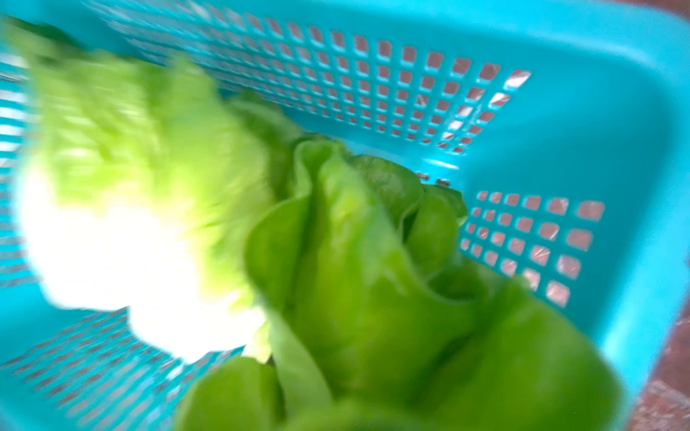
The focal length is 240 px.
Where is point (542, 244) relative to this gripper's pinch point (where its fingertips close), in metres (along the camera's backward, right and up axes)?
(-0.013, 0.091, 0.037)

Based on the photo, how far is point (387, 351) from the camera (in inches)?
2.84

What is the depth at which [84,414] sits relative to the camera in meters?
0.16

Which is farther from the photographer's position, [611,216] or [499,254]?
[499,254]

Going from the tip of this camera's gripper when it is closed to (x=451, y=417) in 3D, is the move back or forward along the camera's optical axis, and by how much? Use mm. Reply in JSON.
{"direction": "back", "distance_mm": 37}

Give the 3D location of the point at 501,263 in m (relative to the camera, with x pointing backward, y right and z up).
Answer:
(-0.132, 0.089, -0.026)

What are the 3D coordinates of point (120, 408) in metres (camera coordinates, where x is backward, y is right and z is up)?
(-0.167, -0.151, -0.127)

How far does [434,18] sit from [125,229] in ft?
0.50

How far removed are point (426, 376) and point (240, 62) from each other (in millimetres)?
173

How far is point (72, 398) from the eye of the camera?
16.3cm

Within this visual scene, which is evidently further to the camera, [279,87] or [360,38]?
[279,87]

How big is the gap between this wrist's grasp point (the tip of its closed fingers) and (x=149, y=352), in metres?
0.20

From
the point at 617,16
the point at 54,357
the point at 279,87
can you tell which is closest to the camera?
the point at 617,16

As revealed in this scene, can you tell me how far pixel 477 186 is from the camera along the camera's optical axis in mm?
163

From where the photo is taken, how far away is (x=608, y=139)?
8.8 cm

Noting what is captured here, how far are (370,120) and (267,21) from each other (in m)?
0.08

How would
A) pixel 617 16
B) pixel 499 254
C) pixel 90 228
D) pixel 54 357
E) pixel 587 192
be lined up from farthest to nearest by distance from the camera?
pixel 54 357, pixel 499 254, pixel 90 228, pixel 587 192, pixel 617 16

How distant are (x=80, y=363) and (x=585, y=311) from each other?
12.06 inches

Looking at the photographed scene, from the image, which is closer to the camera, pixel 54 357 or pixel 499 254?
pixel 499 254

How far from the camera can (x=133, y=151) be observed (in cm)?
11.5

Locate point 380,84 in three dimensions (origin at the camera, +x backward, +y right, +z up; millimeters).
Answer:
(-126, 22, 62)

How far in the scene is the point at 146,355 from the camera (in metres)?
0.20

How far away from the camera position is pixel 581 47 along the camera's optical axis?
0.07 meters

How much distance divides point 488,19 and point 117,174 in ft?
0.53

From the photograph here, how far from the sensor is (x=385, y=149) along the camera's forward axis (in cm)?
18.5

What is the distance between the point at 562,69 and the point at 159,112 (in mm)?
173

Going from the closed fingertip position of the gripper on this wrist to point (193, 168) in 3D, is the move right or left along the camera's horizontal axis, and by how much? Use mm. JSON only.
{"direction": "left", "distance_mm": 66}
